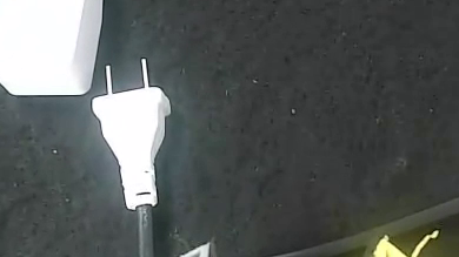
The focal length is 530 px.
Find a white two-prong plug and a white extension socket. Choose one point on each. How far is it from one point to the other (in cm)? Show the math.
White two-prong plug: at (132, 116), depth ≈ 17.9 cm
White extension socket: at (42, 40), depth ≈ 18.6 cm
Difference in the image plane ≈ 4.2 cm
Depth difference = 18.6 - 17.9 = 0.7 cm
Total distance = √(difference in the image plane² + depth difference²) = √(4.2² + 0.7²) = 4.3 cm
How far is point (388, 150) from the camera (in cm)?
18.6
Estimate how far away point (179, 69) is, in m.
0.20
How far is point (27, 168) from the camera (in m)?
0.19
